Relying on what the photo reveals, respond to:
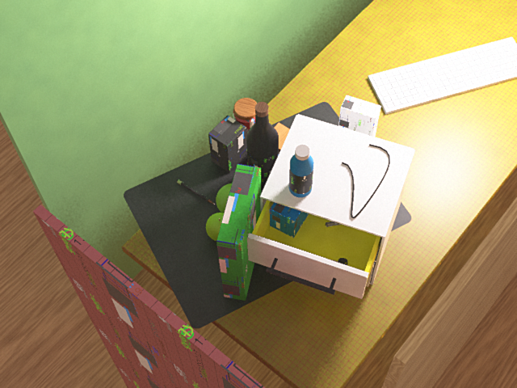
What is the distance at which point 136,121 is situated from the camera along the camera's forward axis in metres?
2.23

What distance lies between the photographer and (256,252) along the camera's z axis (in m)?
1.70

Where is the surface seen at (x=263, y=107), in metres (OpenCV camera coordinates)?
(0.012, -0.190, 1.742)

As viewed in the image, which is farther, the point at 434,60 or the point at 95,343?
the point at 95,343

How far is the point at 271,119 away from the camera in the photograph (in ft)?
6.88

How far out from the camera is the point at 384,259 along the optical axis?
74.05 inches

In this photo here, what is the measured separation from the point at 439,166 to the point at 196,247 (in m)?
0.65

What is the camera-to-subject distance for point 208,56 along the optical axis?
2351 millimetres

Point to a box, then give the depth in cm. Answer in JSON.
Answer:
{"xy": [359, 115], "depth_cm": 191.5}

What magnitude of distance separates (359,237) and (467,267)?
0.52m

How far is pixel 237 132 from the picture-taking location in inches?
75.93

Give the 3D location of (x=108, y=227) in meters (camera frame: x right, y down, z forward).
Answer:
(-0.467, 0.104, 2.454)

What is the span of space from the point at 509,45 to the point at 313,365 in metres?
1.07

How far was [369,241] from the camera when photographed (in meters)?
1.76

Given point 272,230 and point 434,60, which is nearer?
point 272,230

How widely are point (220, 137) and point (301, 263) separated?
1.407 feet

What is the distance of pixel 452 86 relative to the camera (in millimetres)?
2122

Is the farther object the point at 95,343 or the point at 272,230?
the point at 95,343
